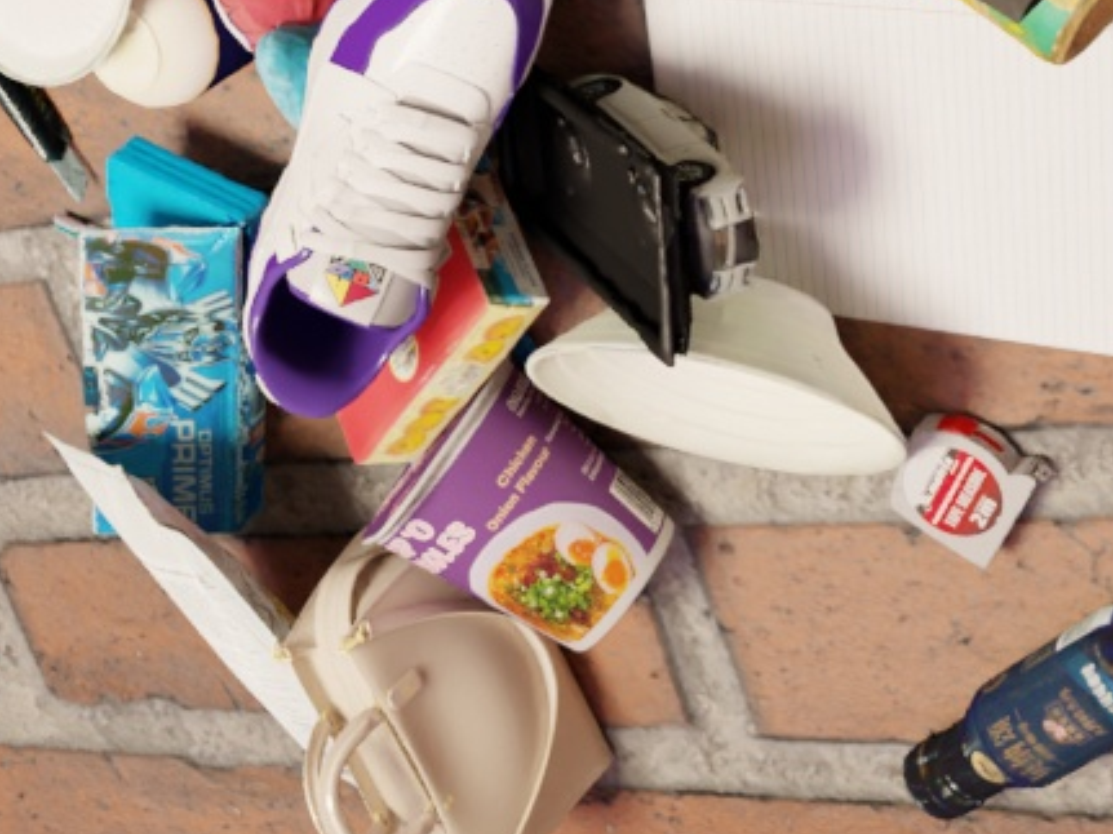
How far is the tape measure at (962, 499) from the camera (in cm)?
109.5
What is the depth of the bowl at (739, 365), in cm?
108.7
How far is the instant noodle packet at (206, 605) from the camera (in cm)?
130.3
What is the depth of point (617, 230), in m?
1.014
